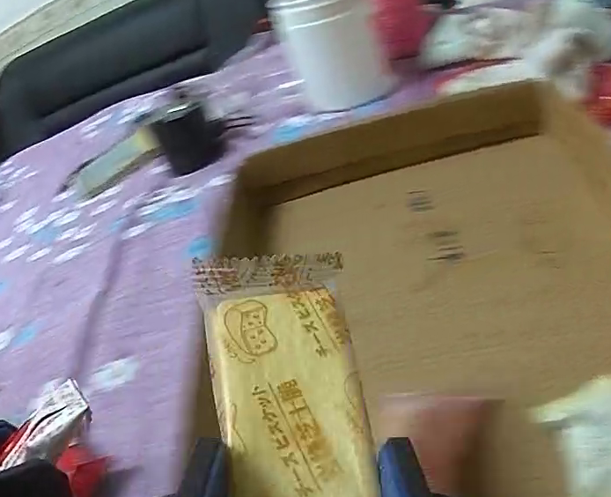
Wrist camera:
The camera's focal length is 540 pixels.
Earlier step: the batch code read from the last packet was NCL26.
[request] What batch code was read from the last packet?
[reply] It was NCL26.
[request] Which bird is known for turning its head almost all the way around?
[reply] The owl
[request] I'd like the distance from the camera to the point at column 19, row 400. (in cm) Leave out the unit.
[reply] 29.4
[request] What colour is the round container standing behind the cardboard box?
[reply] The round container is white.
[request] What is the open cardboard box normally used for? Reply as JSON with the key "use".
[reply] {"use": "holding or carrying items"}
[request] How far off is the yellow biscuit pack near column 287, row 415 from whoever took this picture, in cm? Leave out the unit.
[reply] 12.2
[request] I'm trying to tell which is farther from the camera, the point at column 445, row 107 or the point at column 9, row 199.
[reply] point at column 9, row 199
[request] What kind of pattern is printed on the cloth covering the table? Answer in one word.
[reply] Floral
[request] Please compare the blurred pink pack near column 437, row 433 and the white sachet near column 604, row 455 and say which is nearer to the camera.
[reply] white sachet
